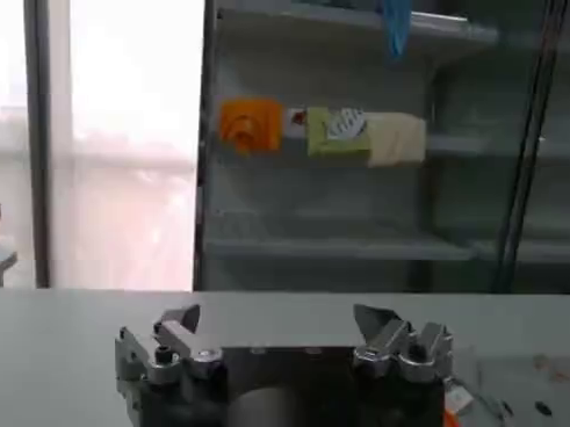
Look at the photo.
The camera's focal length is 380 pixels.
Operator: I want to know how far the spot at (435, 24) is from the camera.
A: 246 cm
B: 124 cm
C: 961 cm
D: 486 cm
Robot: B
Operator: What's the distance from my viewpoint to the spot at (158, 217)?
A: 335 cm
B: 167 cm
Robot: B
Operator: Estimate how far from the lens the spot at (534, 367) is.
A: 12 cm
B: 24 cm
C: 50 cm
Robot: C
